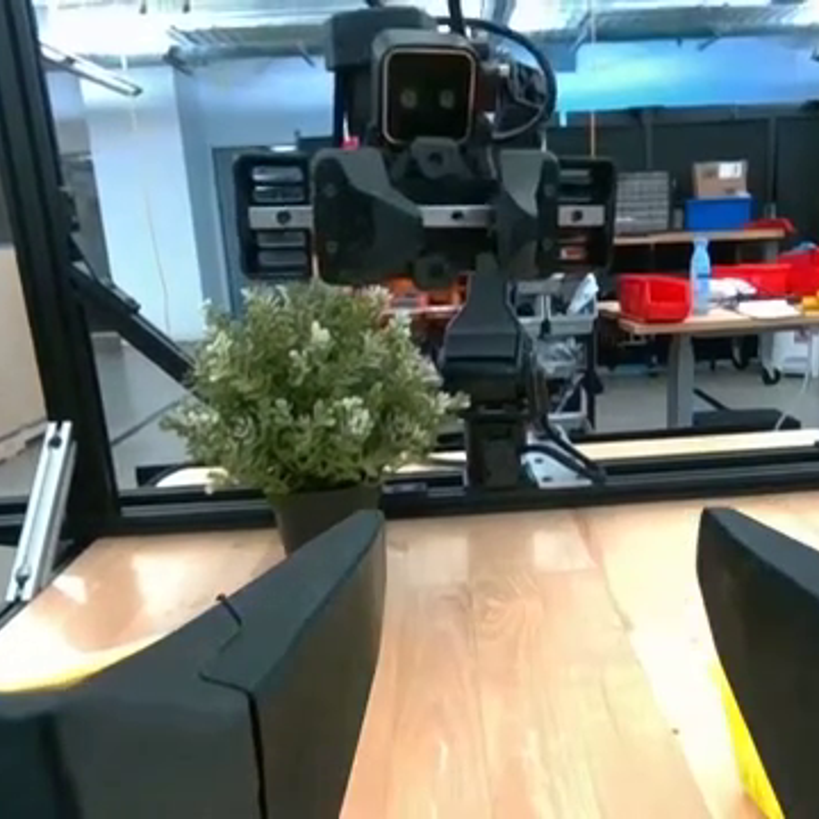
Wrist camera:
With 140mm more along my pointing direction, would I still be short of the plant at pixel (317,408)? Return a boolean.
true
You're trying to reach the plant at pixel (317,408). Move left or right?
left
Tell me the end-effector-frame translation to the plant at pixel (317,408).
left: 108mm / down: 105mm / forward: 340mm
